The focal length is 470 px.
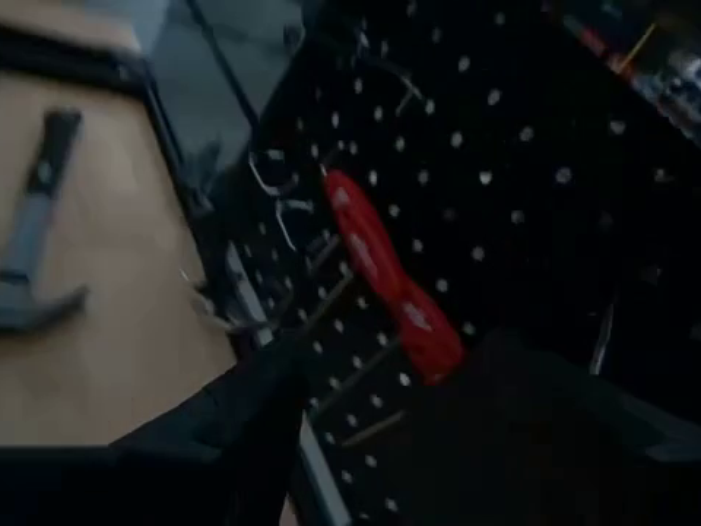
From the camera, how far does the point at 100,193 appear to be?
47.8cm

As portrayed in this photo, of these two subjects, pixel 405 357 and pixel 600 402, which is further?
pixel 405 357

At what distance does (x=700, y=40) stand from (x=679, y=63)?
11mm

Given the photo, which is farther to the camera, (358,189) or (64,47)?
(64,47)

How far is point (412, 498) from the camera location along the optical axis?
0.319 m

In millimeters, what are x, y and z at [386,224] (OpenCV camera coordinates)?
(25, -27, 336)

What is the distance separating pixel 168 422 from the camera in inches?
2.49

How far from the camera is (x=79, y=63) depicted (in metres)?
0.566

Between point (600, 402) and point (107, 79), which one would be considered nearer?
point (600, 402)

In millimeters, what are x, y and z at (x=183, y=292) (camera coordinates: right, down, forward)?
(-163, 29, 458)

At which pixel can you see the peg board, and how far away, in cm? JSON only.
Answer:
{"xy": [533, 190], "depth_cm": 26.1}

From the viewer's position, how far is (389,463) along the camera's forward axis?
33.3 cm

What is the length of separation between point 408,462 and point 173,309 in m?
0.255

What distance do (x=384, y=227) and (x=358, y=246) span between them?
0.046m

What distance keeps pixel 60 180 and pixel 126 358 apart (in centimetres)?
19.0

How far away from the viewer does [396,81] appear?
0.329 m

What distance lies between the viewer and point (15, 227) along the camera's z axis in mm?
393

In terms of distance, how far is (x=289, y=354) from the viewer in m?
0.091
